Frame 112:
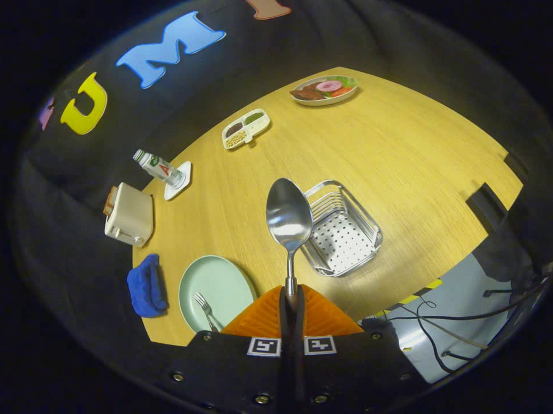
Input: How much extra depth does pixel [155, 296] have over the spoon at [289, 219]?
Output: around 19.5 centimetres
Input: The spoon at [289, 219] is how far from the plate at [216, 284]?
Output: around 25.7 centimetres
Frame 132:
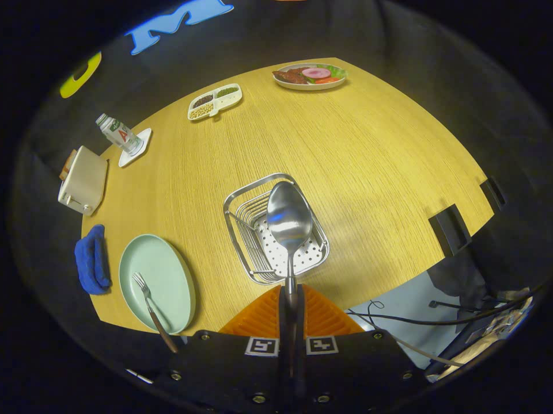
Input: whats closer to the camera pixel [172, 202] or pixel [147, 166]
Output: pixel [172, 202]
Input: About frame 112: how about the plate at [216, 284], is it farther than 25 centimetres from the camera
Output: yes
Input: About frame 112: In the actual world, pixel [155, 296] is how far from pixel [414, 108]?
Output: around 80.2 centimetres
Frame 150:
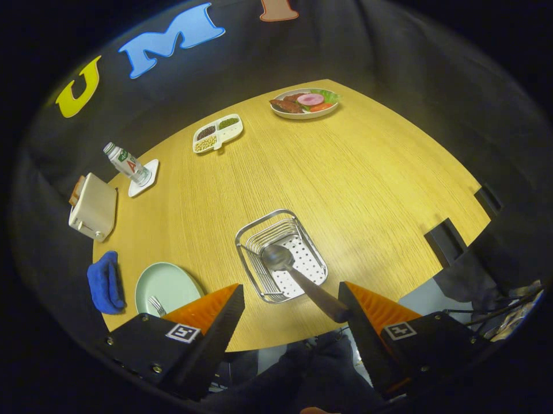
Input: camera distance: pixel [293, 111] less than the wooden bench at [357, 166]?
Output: no
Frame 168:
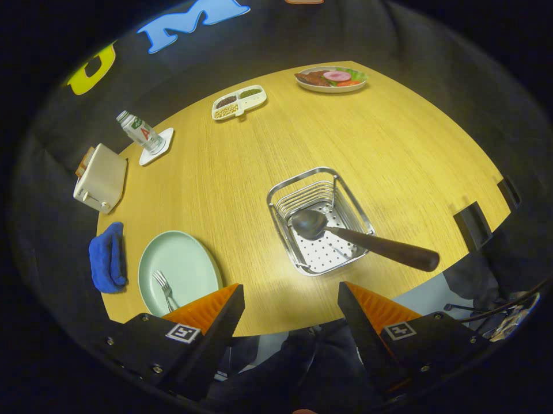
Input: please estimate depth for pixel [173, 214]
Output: around 33.8 centimetres
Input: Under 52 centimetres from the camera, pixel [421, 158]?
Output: yes
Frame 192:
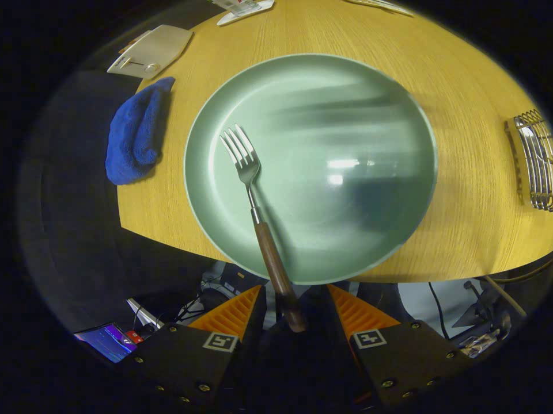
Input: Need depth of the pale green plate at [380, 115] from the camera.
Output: around 10.4 centimetres
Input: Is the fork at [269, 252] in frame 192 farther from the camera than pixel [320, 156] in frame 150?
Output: no
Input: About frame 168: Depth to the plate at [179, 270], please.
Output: around 27.6 centimetres
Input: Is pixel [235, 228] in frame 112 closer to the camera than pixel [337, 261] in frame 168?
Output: no
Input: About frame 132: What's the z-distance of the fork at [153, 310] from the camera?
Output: around 23.4 centimetres
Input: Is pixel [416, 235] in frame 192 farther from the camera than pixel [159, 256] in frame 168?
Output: no
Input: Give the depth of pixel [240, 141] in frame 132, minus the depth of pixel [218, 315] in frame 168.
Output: 25.0 centimetres
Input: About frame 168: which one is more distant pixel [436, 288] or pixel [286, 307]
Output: pixel [436, 288]
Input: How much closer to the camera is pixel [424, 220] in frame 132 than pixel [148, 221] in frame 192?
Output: 6.2 centimetres
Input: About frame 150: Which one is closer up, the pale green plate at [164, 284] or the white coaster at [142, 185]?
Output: the pale green plate
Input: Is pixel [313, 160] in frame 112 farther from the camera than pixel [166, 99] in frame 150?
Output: no
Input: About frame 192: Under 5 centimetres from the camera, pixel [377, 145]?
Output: no
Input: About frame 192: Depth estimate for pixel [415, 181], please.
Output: around 9.6 centimetres
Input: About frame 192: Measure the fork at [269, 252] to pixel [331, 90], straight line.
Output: around 15.0 centimetres
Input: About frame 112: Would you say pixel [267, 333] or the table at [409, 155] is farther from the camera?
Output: the table at [409, 155]
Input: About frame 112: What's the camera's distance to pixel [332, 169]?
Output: around 31.8 centimetres
